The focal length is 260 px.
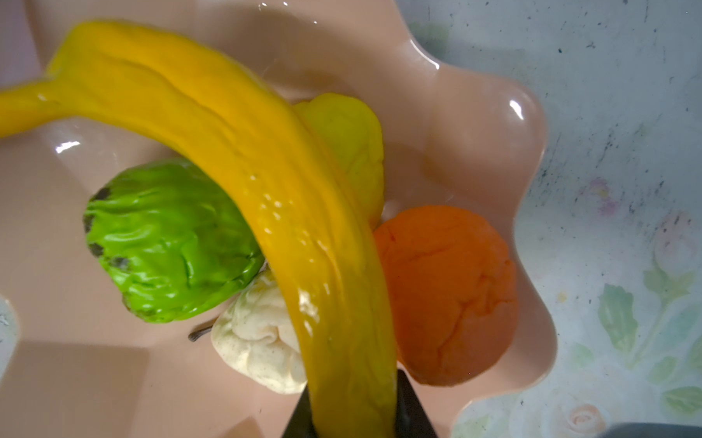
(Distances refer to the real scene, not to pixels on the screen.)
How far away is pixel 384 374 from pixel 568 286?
187 mm

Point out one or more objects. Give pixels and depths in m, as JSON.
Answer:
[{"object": "glossy yellow banana", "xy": [258, 183], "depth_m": 0.060}, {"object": "peach scalloped plate", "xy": [479, 123], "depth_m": 0.117}, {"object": "crumpled green ball", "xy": [168, 240], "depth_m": 0.095}, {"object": "wrinkled cream fruit", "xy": [258, 340], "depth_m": 0.111}]

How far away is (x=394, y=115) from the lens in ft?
0.44

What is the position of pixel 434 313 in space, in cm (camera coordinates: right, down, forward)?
(2.7, 2.9, 8.4)

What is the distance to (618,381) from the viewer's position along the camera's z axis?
190 millimetres

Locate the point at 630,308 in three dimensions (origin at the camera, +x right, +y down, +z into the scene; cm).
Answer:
(20.5, 6.1, 18.6)

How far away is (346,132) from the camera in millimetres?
107

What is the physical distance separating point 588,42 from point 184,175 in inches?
9.62

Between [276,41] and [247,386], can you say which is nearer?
[276,41]

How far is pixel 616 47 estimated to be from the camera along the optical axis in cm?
17.3

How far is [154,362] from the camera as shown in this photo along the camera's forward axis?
146mm

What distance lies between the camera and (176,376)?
147mm

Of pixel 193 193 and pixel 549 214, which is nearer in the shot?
pixel 193 193

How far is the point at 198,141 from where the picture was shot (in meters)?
0.06

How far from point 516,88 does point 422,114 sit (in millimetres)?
39

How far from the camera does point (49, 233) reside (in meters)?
0.12

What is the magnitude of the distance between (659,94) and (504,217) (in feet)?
0.53

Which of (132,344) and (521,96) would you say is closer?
(521,96)
